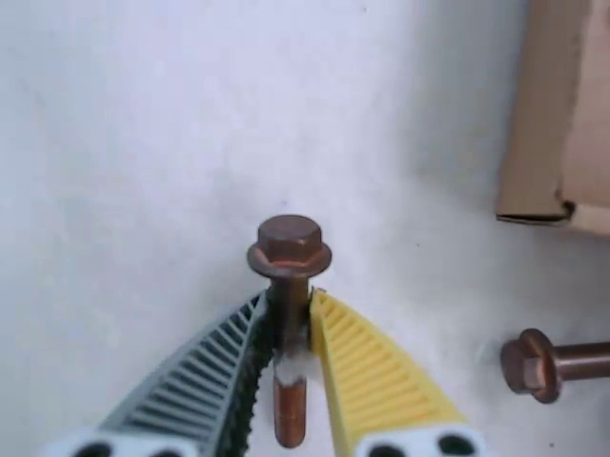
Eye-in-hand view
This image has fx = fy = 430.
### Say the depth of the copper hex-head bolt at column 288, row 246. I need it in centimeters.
10 cm

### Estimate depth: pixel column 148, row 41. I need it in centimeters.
13 cm

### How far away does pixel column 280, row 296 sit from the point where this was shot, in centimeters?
11 cm

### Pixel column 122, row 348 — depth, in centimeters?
14 cm

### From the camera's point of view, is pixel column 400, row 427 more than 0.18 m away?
no

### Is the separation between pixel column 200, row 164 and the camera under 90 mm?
no

